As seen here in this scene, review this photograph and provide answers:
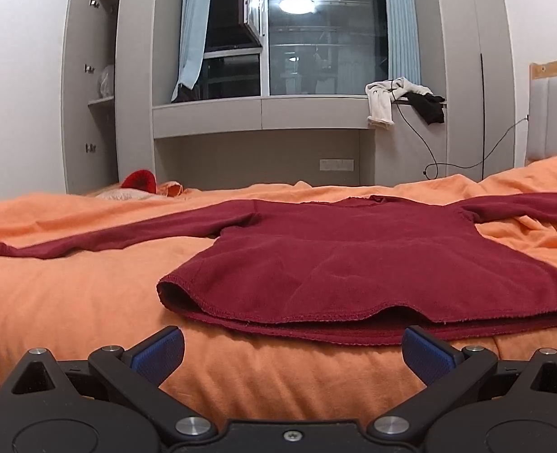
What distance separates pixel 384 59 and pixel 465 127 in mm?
1092

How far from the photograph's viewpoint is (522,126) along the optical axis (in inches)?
67.41

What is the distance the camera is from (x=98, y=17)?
6.001 ft

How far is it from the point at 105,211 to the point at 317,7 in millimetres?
2651

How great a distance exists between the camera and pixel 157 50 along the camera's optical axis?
1.87 meters

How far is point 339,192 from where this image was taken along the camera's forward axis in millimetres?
814

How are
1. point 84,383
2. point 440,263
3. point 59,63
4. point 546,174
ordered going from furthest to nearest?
1. point 59,63
2. point 546,174
3. point 440,263
4. point 84,383

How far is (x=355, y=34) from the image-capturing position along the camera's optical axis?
97.78 inches

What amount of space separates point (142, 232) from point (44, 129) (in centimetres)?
166.7

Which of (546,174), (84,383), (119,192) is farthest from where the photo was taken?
(119,192)

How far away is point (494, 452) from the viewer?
4.3cm

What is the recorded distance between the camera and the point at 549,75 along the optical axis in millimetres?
1143

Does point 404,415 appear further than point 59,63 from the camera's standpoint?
No

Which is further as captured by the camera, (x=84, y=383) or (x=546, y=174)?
(x=546, y=174)

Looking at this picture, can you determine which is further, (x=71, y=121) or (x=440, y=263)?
(x=71, y=121)

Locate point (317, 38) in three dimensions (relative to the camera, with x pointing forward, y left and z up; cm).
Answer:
(249.8, -30.2, 157.3)

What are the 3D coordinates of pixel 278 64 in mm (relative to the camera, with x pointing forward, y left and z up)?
(2544, 12, 1323)

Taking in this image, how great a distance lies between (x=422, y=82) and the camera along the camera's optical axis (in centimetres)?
214.3

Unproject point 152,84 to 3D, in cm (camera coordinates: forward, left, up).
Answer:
(186.1, 78.1, 87.9)

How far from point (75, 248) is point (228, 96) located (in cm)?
243.9

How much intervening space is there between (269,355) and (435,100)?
204.1cm

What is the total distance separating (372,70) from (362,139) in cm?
76.6

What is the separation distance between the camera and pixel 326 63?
255.0 cm
